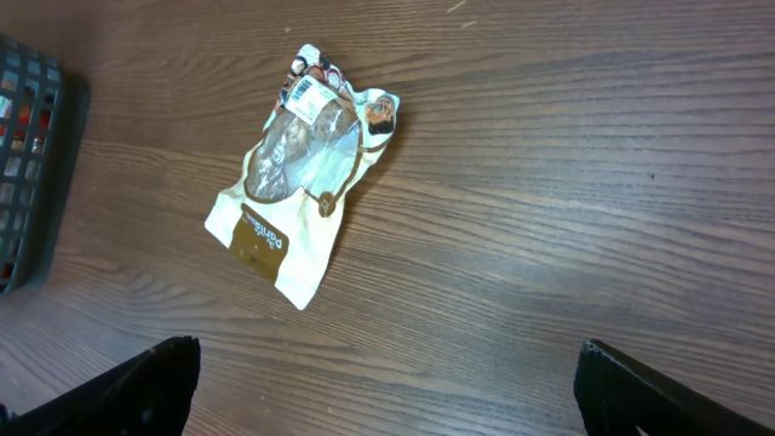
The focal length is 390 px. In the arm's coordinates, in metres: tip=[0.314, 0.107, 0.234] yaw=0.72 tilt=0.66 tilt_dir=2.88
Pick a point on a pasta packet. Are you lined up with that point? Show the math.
Pasta packet: at (275, 216)
Where the gripper would land if it went straight down: (503, 288)
Error right in the picture ≈ -0.217 m
Error up in the picture ≈ 0.065 m
Picture right, in the arm's axes = (cos(yaw), sin(yaw)) = (cos(0.72), sin(0.72)) = (0.752, 0.659)
Picture up, in the arm's axes = (-sin(yaw), cos(yaw)) = (-0.659, 0.752)
Move = error right · picture right + error up · picture up = -0.217 · (0.752, 0.659) + 0.065 · (-0.659, 0.752) = (-0.206, -0.094) m
Target = tip + move = (0.314, 0.107) + (-0.206, -0.094) = (0.108, 0.013) m
Length of the move = √((-0.206)² + (-0.094)²) = 0.226 m
Lined up (within 0.02 m)? 0.226 ≥ 0.02, so no
